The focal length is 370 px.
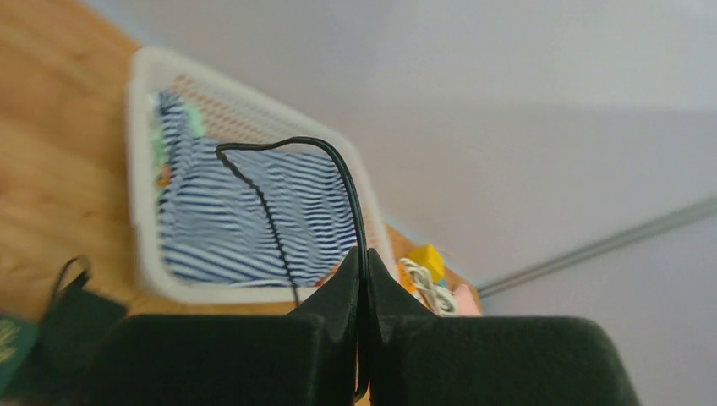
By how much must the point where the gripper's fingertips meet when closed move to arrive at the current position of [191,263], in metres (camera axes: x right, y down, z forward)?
(-0.152, 0.031, 0.170)

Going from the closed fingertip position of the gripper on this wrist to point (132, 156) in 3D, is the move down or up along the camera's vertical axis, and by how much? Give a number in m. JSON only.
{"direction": "up", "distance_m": 0.059}

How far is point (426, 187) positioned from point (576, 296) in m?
0.528

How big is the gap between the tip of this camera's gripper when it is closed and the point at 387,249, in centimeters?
39.8

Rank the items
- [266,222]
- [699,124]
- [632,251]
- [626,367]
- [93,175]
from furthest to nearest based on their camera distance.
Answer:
[632,251] > [626,367] > [699,124] > [266,222] > [93,175]

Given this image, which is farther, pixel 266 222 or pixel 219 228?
pixel 266 222

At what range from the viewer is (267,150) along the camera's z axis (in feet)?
1.689

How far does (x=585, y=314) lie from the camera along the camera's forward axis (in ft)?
2.951

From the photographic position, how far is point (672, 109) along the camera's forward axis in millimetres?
638

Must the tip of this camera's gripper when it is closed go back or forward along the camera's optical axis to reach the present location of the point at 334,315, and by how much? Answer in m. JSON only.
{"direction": "back", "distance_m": 0.070}

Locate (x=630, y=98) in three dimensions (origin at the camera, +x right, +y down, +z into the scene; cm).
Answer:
(45.2, -18.5, 61.5)

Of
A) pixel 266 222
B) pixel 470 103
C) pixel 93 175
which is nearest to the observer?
pixel 93 175

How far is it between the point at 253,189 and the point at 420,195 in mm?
404

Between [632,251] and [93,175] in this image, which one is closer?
[93,175]

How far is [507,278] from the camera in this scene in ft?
3.461

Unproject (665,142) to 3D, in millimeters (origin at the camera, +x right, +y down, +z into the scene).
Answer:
(579, -124, 694)

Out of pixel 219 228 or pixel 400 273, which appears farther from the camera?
pixel 400 273

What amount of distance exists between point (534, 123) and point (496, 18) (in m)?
0.216

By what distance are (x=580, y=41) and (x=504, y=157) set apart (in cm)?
22.9

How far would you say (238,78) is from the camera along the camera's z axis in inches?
21.69

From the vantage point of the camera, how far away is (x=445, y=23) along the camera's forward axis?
1.659 ft

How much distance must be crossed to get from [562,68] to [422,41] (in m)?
0.232

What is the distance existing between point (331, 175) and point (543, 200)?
50.2 cm

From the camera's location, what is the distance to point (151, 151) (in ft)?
0.997

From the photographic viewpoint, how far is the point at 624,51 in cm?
55.2

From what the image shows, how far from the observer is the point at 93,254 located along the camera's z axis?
32.8 cm

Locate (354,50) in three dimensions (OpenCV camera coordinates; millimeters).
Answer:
(-15, -227, 528)
